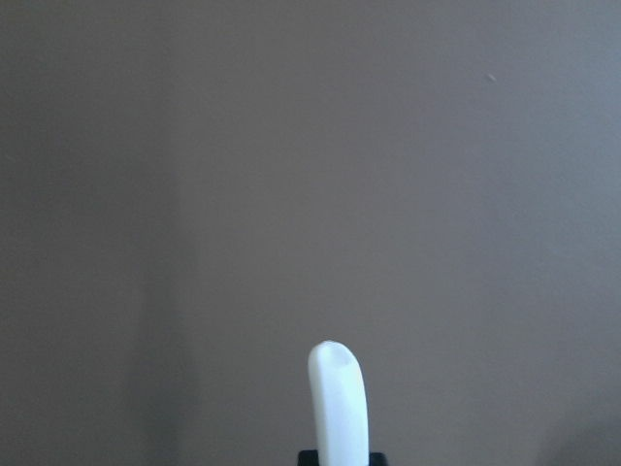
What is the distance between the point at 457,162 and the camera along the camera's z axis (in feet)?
0.942

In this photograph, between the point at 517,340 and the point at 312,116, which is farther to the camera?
the point at 517,340

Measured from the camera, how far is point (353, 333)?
28.1 cm

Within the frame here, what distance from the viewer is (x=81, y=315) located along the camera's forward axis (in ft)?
0.834

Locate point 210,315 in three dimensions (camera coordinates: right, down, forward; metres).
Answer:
(-0.060, 0.047, 0.266)

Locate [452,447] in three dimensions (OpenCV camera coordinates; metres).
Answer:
(0.092, 0.137, 0.293)

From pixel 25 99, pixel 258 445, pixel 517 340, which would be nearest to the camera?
pixel 25 99

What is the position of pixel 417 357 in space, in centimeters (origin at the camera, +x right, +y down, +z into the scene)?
(6.8, 7.8, 28.7)

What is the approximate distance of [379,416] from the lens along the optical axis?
0.938ft

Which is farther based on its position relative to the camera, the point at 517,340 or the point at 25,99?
the point at 517,340

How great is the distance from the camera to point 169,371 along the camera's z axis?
0.866 feet

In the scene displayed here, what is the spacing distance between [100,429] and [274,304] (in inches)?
4.80

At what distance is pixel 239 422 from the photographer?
27.2 cm

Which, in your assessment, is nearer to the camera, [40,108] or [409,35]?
[40,108]

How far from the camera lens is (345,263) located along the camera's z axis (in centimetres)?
27.9

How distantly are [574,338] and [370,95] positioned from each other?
213 millimetres

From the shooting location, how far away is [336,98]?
0.896ft

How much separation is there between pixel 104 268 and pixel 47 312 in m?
0.039

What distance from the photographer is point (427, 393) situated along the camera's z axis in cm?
28.9

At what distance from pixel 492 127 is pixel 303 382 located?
0.658 ft

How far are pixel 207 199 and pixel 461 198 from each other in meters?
0.158

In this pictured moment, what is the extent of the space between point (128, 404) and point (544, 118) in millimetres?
314

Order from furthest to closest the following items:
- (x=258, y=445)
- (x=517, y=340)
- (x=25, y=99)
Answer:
(x=517, y=340) → (x=258, y=445) → (x=25, y=99)
